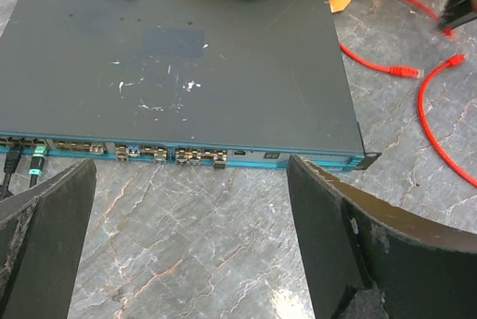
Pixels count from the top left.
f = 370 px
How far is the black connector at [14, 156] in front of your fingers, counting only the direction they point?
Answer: 14.2 centimeters forward.
